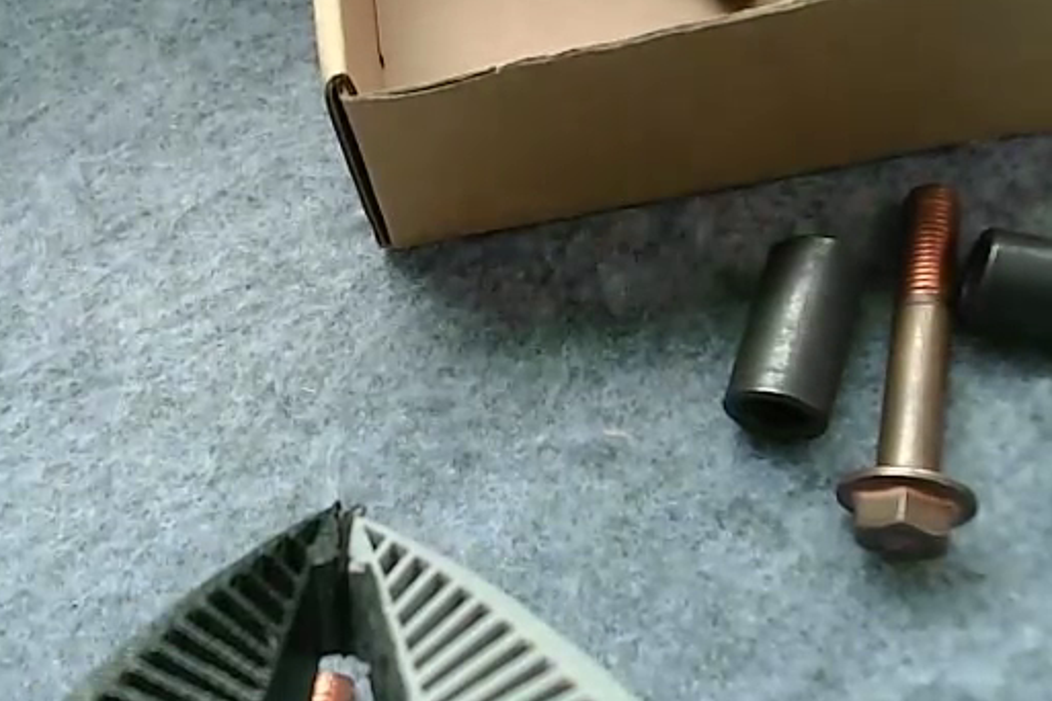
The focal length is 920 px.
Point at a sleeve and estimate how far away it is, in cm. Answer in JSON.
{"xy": [792, 337], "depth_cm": 16.3}
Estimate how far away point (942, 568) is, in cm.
15.7
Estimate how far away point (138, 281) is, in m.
0.216
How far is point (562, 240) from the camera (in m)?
0.199
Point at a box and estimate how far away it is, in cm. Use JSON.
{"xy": [644, 87], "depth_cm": 16.4}
